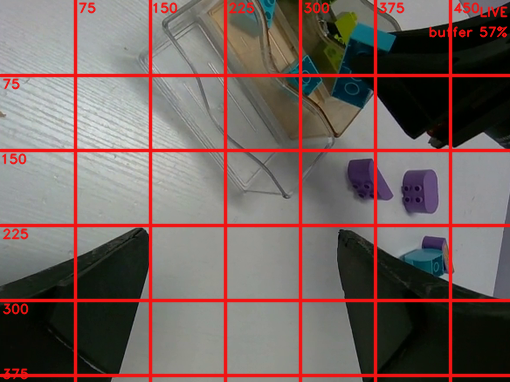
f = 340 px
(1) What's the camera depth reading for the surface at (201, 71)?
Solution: 309 millimeters
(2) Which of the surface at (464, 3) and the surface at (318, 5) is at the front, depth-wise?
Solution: the surface at (318, 5)
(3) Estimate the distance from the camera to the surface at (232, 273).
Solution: 328 millimeters
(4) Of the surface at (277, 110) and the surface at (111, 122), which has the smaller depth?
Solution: the surface at (111, 122)
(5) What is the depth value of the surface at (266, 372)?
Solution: 352 millimeters
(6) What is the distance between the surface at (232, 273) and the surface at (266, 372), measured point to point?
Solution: 118 millimeters
